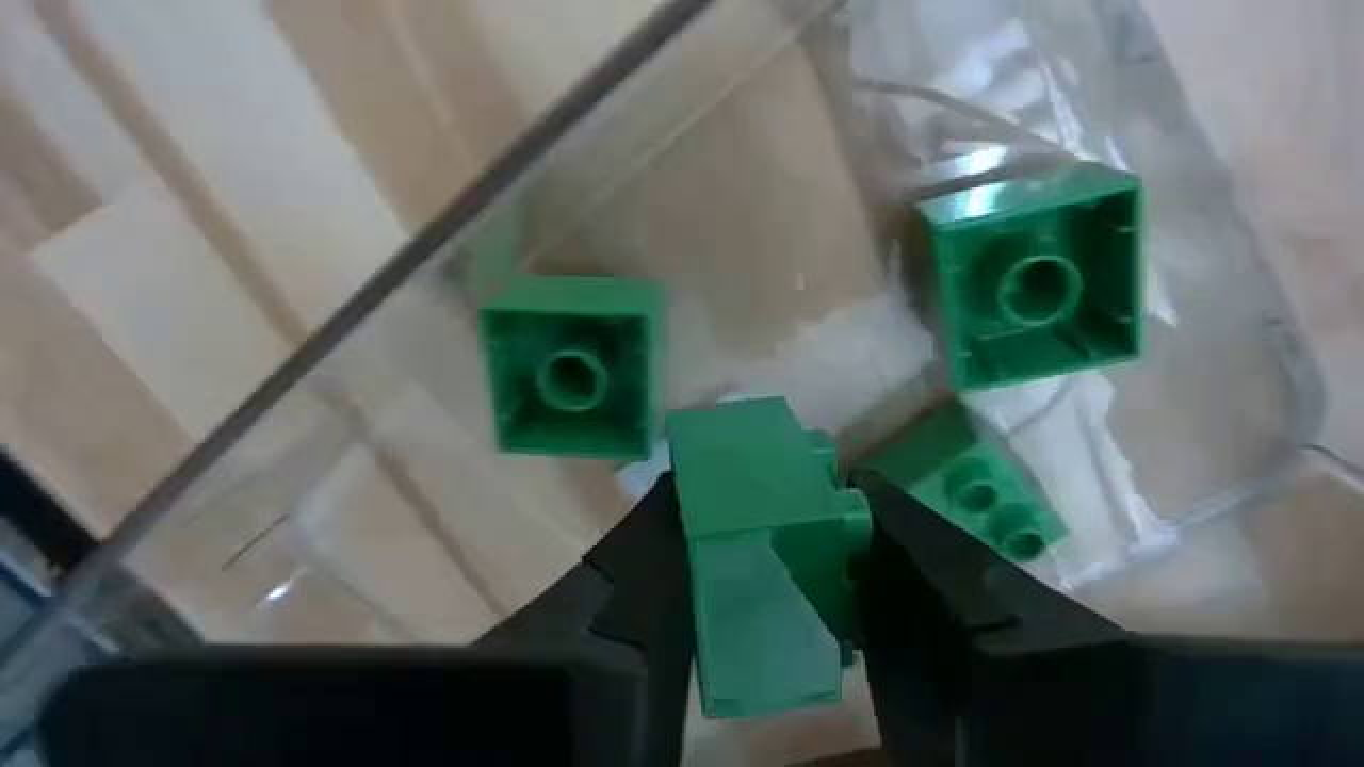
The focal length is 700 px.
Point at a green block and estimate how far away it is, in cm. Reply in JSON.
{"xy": [751, 561], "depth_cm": 8.5}
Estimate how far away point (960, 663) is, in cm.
6.3
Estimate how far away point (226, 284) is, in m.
0.165
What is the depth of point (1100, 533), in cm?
17.2
